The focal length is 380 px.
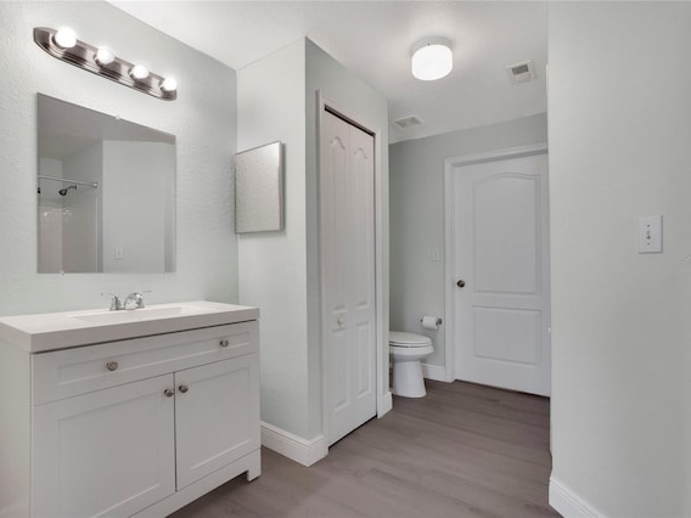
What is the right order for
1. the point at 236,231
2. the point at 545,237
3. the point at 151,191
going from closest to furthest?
the point at 151,191 < the point at 236,231 < the point at 545,237

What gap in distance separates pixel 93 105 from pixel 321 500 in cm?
207

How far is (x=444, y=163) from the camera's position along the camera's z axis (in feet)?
11.2

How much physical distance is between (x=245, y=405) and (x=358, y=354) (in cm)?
88

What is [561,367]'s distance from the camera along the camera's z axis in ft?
5.18

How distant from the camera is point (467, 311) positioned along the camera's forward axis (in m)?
3.38

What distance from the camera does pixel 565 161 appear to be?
1.57m

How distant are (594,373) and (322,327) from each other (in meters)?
1.25

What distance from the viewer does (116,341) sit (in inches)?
51.8

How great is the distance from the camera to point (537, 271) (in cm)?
306

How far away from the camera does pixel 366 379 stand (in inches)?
99.6

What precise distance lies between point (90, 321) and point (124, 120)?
1.00 meters

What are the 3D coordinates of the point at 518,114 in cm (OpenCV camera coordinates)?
(137, -114, 303)

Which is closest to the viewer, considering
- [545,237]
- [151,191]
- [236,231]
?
[151,191]

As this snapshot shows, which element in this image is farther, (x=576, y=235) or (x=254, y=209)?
(x=254, y=209)

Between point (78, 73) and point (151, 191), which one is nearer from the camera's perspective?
point (78, 73)

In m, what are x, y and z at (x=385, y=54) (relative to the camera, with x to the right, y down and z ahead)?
(0.23, -1.18, 2.20)

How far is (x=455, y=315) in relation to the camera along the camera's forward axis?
342 cm

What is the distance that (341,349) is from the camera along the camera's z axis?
228cm

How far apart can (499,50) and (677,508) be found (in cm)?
219

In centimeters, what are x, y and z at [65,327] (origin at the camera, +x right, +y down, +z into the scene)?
(-93, 23, 124)

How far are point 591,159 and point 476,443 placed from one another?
167 centimetres

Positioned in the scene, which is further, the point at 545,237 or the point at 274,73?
the point at 545,237
